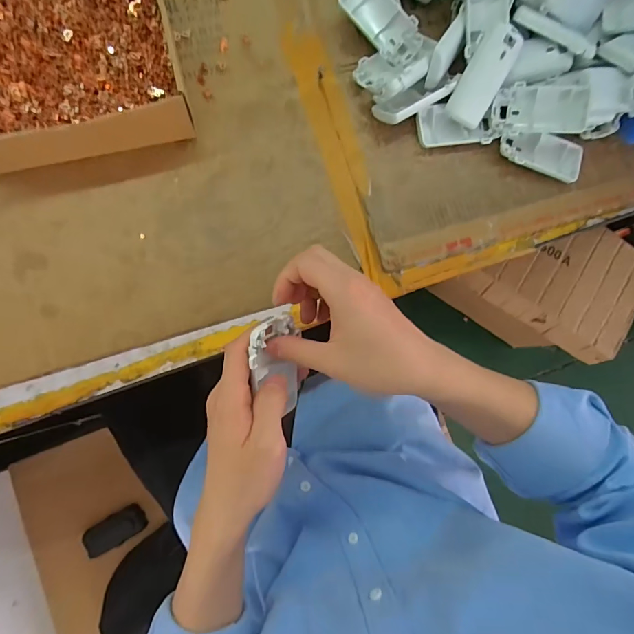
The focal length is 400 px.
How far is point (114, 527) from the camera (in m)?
0.737
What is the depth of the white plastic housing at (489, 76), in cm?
42.0
